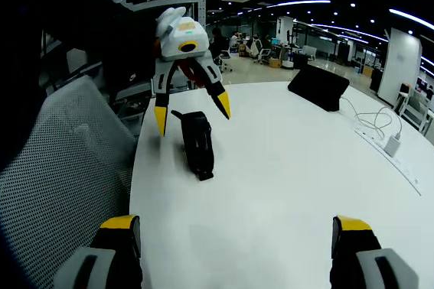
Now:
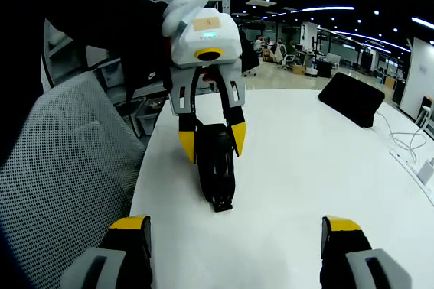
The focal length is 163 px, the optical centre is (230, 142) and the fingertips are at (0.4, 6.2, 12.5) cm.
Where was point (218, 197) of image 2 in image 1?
[201, 167]
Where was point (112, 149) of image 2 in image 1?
[109, 145]
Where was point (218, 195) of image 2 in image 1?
[201, 166]
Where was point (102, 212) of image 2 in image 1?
[101, 205]
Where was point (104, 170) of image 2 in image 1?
[103, 165]
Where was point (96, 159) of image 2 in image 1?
[95, 155]
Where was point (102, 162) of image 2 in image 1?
[101, 158]
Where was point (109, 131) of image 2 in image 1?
[106, 128]
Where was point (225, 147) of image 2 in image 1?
[203, 126]
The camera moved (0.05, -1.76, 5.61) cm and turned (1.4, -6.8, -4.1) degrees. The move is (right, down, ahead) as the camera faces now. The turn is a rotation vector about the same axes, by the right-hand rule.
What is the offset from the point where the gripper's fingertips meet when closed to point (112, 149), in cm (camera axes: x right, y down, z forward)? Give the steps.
In image 1: (109, 145)
Lens distortion: too large to triangulate
Depth by eye ≈ 23.5 cm
Right of the camera ≈ -21.3 cm
Down from the camera ≈ 1.3 cm
From the fingertips = (right, down, depth) - fingertips = (-21.3, 1.3, 23.5) - (0.4, 6.2, 12.5) = (-21.7, -4.9, 11.0) cm
Would closing now pinch that exact spot? no
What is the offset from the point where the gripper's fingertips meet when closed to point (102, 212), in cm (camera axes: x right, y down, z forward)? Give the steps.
In image 1: (101, 205)
Lens distortion: too large to triangulate
Depth by eye ≈ 16.7 cm
Right of the camera ≈ -19.1 cm
Down from the camera ≈ 10.5 cm
From the fingertips = (right, down, depth) - fingertips = (-19.1, 10.5, 16.7) - (0.4, 6.2, 12.5) = (-19.5, 4.3, 4.2) cm
Would closing now pinch that exact spot? no
